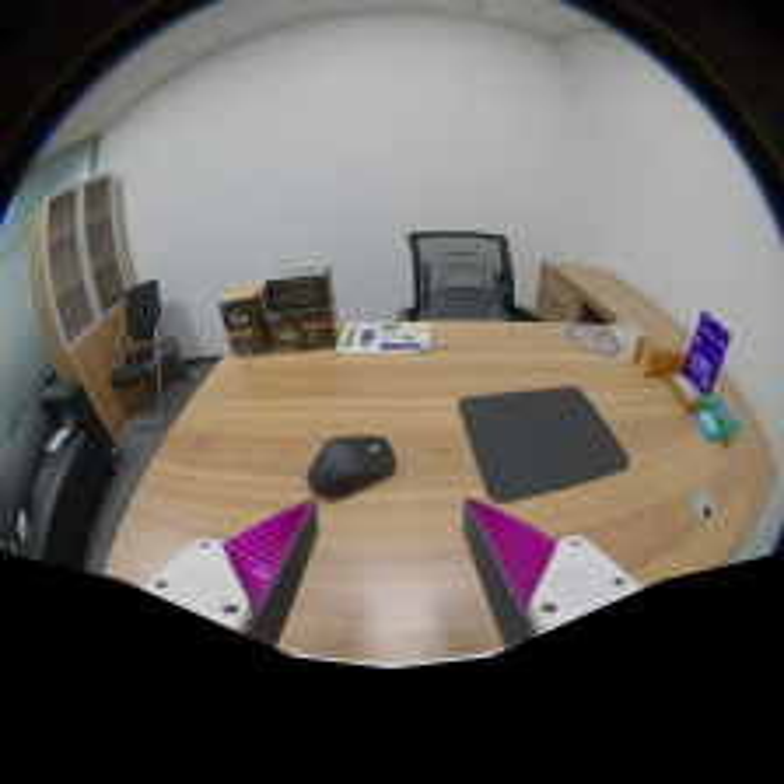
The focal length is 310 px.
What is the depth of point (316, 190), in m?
1.438
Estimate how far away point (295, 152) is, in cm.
127.8
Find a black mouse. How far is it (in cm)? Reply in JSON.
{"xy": [344, 467], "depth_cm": 35.7}
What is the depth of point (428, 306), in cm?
106.0
